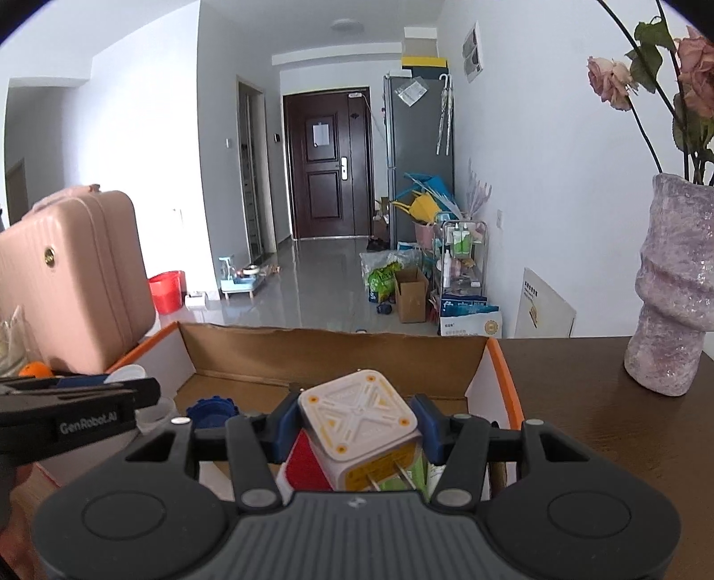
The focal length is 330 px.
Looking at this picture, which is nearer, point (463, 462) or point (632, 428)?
point (463, 462)

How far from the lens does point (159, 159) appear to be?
6.870 feet

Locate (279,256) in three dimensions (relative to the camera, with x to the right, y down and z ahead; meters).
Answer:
(-0.936, -0.774, 3.797)

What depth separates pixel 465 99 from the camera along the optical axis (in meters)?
1.82

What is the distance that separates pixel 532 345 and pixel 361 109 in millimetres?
4368

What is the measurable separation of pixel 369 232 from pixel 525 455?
4.53 meters

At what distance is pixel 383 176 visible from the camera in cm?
409.9

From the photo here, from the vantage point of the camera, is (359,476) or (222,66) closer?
(359,476)

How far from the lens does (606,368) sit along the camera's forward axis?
0.32 m

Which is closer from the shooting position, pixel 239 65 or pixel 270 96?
pixel 239 65

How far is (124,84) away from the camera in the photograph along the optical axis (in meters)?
1.76

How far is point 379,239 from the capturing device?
3938mm

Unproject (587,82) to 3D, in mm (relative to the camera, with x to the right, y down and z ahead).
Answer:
(615, -646, 549)

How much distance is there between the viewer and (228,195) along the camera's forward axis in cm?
271.9

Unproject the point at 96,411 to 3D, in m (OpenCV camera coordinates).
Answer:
(-0.110, 0.037, 0.103)

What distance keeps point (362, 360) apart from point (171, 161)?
105.61 inches

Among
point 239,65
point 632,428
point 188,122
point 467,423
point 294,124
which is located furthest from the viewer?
point 294,124

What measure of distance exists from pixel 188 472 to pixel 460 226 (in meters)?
1.71

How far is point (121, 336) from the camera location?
1.138 feet

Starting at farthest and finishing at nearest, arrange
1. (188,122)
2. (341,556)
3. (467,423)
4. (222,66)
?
(222,66)
(188,122)
(467,423)
(341,556)

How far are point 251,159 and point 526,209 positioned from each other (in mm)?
3106

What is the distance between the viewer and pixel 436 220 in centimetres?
201.1

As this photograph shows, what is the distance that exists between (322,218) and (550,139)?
3822 mm
